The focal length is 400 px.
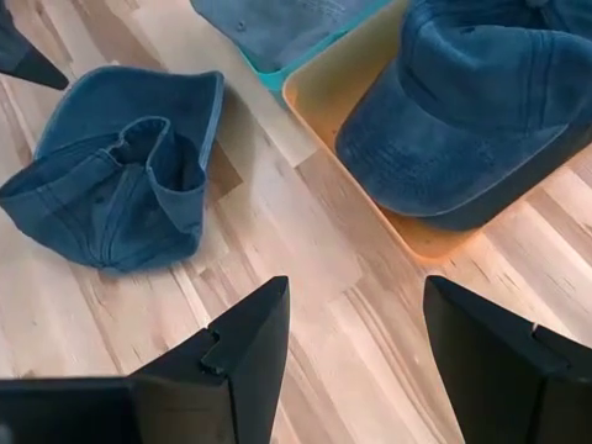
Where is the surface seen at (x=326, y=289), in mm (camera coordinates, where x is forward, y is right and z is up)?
(326, 25, -55)

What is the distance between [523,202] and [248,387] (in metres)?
0.300

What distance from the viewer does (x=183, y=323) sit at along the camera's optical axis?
35.0 centimetres

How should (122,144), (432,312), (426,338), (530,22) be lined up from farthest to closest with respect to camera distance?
1. (122,144)
2. (426,338)
3. (530,22)
4. (432,312)

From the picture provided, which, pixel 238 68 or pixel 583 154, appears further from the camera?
pixel 238 68

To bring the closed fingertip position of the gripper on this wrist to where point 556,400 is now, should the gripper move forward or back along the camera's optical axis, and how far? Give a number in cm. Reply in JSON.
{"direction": "back", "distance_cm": 5.5}

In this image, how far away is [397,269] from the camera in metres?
0.315

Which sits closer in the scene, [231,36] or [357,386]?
[357,386]

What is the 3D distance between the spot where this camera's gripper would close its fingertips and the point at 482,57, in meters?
0.196

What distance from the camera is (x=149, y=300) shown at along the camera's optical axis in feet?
1.200

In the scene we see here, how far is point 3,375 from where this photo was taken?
0.383m

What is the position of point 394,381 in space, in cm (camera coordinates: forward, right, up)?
(29.1, 7.3, -11.9)

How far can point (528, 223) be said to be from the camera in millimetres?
295

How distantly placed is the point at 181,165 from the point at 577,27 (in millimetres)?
315

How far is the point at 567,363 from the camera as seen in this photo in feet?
0.189

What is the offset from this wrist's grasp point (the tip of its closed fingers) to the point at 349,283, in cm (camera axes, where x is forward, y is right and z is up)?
(21.4, 2.5, -3.1)

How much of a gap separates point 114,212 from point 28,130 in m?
0.197

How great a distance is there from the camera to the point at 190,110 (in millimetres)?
404

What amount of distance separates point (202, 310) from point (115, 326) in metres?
0.085

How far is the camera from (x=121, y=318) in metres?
0.368

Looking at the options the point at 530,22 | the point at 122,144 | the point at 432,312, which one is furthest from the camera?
the point at 122,144

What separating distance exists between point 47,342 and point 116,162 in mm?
177

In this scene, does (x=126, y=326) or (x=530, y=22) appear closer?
(x=530, y=22)

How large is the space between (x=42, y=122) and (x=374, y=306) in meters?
0.421

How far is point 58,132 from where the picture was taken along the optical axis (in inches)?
15.19

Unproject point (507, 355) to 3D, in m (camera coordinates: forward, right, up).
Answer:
(0.065, 0.036, -0.023)

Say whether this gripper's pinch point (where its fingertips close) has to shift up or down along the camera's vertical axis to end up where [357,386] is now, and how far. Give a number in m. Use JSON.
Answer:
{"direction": "down", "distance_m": 0.105}
